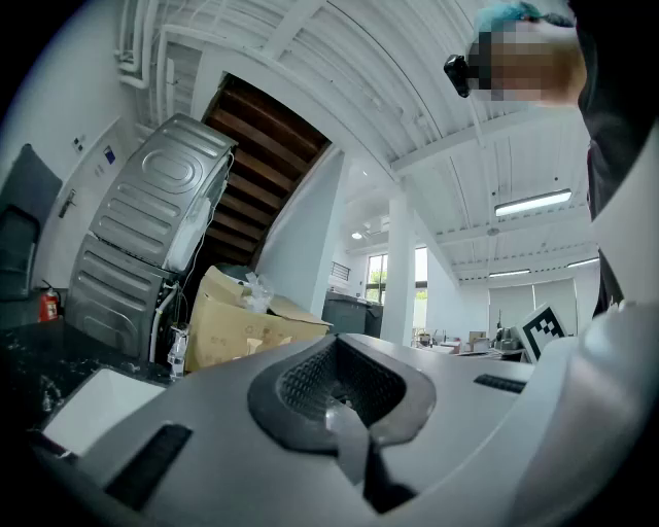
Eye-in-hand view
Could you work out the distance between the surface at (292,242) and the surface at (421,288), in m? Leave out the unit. 4.721
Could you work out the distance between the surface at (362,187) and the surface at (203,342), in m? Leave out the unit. 2.761
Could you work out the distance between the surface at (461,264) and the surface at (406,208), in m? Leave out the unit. 3.768
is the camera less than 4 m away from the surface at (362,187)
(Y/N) Y.
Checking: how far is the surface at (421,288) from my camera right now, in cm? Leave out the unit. 464.9
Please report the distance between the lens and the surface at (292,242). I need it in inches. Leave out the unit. 60.0
